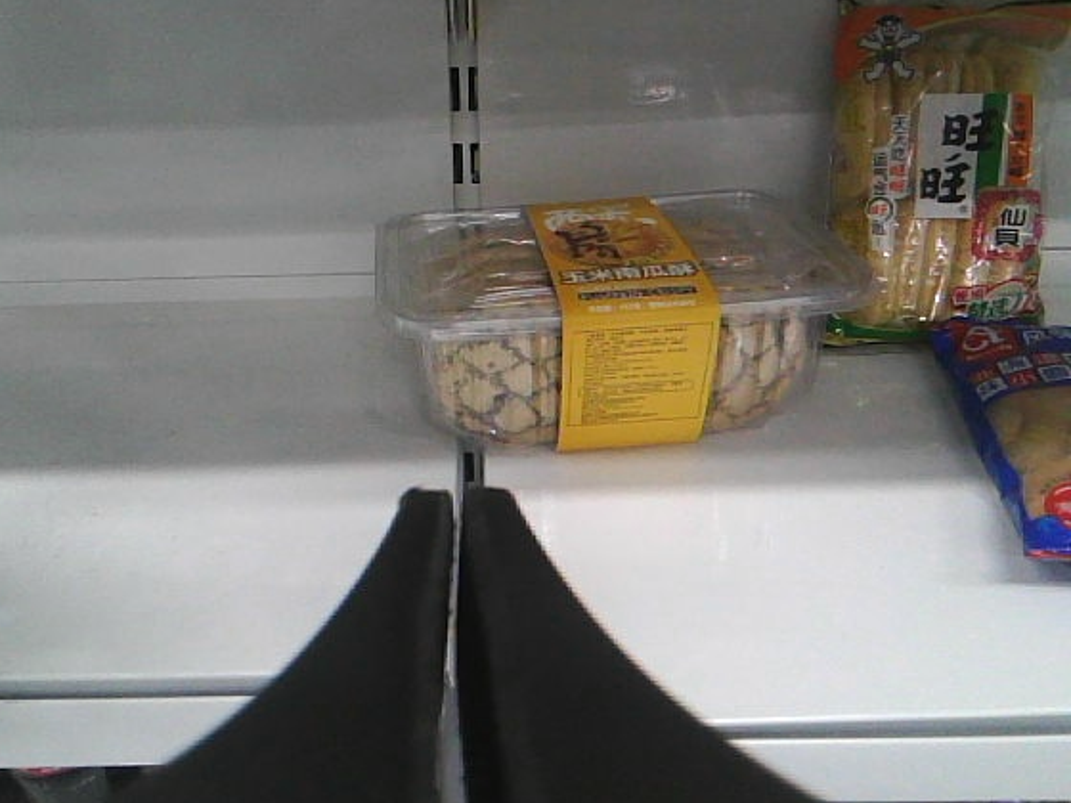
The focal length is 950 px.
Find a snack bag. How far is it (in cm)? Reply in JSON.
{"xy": [941, 85], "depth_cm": 54.4}
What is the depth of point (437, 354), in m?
0.461
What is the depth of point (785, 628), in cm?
37.6
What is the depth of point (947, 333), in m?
0.540
